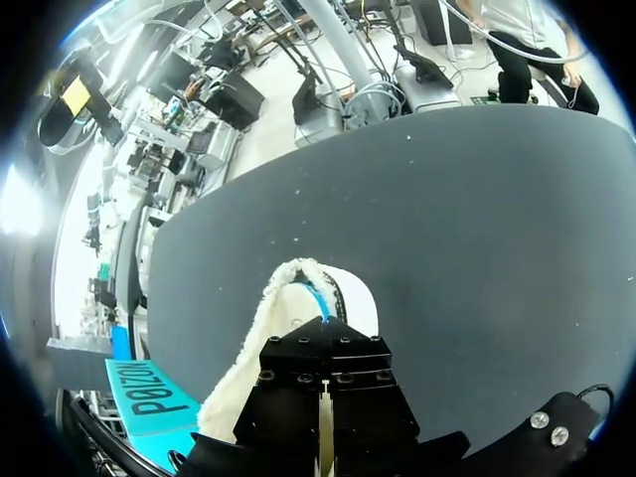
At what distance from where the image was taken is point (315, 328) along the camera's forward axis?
0.095m

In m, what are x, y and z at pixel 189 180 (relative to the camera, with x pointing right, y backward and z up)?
(-1.400, -1.789, 0.665)

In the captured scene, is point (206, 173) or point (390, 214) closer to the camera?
point (390, 214)

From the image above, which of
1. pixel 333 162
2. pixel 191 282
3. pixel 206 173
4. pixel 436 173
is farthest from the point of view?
pixel 206 173

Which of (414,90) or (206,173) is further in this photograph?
(206,173)

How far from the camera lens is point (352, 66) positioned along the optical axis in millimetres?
634

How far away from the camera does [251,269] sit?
22.3cm

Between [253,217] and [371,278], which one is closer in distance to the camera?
[371,278]

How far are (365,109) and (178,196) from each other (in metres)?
2.654

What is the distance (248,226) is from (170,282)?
0.267 meters

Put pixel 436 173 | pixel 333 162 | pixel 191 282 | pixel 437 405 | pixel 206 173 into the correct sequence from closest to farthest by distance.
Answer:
pixel 437 405 → pixel 436 173 → pixel 333 162 → pixel 191 282 → pixel 206 173

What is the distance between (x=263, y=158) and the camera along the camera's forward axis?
148.5 centimetres

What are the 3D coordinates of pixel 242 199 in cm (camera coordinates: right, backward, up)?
(-10.9, -26.4, 6.1)

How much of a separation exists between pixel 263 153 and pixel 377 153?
156.0cm

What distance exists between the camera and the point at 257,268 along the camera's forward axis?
0.219 m

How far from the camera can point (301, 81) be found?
1.578 meters

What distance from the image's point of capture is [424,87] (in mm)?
642

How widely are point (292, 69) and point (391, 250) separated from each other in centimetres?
260.3

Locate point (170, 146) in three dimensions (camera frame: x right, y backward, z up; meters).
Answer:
(-1.469, -1.448, 0.935)

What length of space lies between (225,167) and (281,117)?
665 millimetres

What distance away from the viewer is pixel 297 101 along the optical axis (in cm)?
74.7

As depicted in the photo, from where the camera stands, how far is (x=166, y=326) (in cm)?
32.6

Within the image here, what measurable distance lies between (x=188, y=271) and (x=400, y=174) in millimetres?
347
